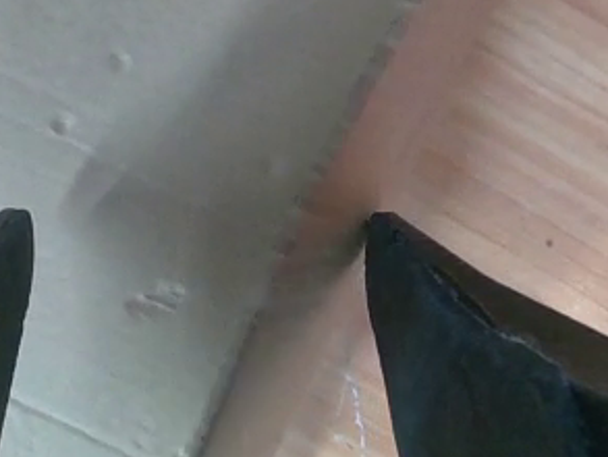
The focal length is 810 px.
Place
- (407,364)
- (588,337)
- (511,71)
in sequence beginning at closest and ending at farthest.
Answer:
(588,337) < (407,364) < (511,71)

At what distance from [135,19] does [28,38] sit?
2.3cm

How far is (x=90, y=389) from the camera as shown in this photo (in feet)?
0.569

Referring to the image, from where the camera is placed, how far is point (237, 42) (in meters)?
0.164

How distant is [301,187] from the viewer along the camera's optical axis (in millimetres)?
171

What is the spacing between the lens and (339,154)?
17.3 cm

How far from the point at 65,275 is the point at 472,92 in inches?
3.87

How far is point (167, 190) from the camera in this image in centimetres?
16.6

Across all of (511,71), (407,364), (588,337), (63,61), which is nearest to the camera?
(588,337)

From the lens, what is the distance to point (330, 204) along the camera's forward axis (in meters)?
0.181

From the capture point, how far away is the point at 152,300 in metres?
0.170

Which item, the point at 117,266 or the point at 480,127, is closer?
the point at 117,266

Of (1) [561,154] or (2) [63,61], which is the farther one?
(1) [561,154]

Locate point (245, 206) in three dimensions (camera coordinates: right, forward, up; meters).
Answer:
(-0.012, 0.169, 0.005)

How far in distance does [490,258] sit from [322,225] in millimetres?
47

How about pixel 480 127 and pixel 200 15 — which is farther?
pixel 480 127

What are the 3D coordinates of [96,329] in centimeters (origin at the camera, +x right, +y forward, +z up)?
(-4.4, 17.1, -2.1)

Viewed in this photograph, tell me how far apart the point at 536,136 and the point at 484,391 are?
0.356 ft

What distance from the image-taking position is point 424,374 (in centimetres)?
11.7

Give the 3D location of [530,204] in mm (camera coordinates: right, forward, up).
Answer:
(52, 197, 6)

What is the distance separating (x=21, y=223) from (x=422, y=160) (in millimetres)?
95

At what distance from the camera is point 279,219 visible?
171mm

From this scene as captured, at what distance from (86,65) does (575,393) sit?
12.1 cm
